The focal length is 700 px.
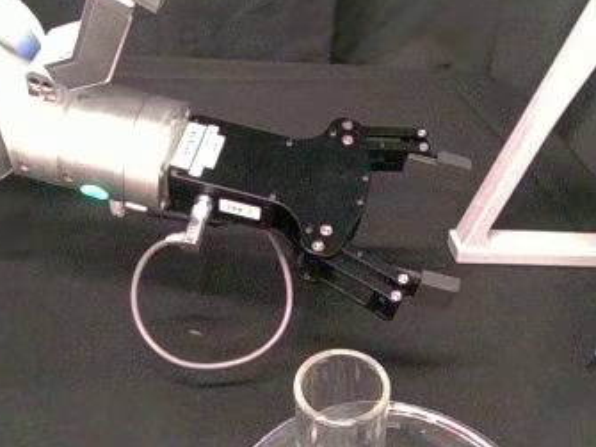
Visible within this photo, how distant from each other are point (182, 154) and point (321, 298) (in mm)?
155

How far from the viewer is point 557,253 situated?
0.508m

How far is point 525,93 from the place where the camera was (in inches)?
30.91

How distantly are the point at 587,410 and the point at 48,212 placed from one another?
0.376 m

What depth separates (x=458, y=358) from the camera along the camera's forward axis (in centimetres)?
42.3

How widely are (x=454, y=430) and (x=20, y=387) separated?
26.4cm

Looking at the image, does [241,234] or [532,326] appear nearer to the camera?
[532,326]

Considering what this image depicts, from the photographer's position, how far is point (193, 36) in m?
0.756

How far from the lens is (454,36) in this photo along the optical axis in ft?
2.627

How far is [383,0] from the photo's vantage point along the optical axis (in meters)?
0.773

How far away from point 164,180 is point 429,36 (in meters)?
0.541

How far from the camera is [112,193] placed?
348 mm

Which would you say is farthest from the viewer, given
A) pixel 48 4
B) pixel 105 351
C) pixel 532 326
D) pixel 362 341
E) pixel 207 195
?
pixel 48 4

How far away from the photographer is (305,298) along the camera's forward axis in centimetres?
45.1

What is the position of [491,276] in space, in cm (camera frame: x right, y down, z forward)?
(13.6, 3.8, 49.4)

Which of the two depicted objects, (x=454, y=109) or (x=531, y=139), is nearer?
(x=531, y=139)

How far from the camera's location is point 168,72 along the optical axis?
73.0 cm

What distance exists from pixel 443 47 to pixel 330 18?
14.1 cm

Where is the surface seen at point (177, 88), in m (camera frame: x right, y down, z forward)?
(-0.121, -0.134, 0.700)

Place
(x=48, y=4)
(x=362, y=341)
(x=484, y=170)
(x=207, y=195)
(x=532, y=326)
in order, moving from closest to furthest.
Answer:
(x=207, y=195) → (x=362, y=341) → (x=532, y=326) → (x=484, y=170) → (x=48, y=4)

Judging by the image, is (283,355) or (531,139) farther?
(531,139)

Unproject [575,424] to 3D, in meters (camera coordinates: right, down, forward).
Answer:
(0.156, 0.113, 0.392)

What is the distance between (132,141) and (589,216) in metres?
0.395
